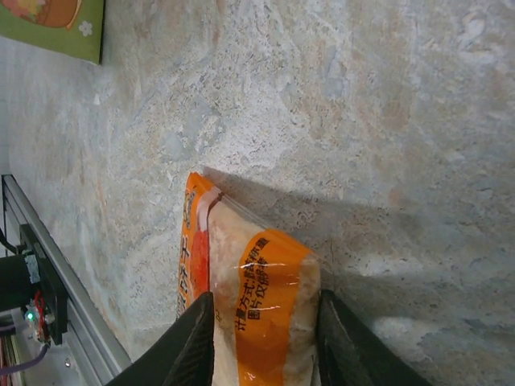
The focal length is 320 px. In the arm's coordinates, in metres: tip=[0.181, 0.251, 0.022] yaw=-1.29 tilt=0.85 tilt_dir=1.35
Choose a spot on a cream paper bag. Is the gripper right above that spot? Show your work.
Cream paper bag: at (278, 301)
Where the gripper would land: (267, 308)
Offset right in the image ≈ 0.011 m
Offset up in the image ≈ 0.008 m
Image right, in the arm's axes = (cos(yaw), sin(yaw)) = (cos(-1.29), sin(-1.29)) = (0.277, -0.961)
Image up, in the arm's axes = (-sin(yaw), cos(yaw)) = (0.961, 0.277)
Move = offset right * image right + offset up * image up = 0.011 * (0.277, -0.961) + 0.008 * (0.961, 0.277) = (0.011, -0.008) m
Target = tip + move = (0.181, 0.251) + (0.011, -0.008) = (0.192, 0.243) m
Distance to move = sqrt(0.011^2 + (-0.008)^2) = 0.014 m
Lined up (within 0.02 m)? 0.014 < 0.02, so yes
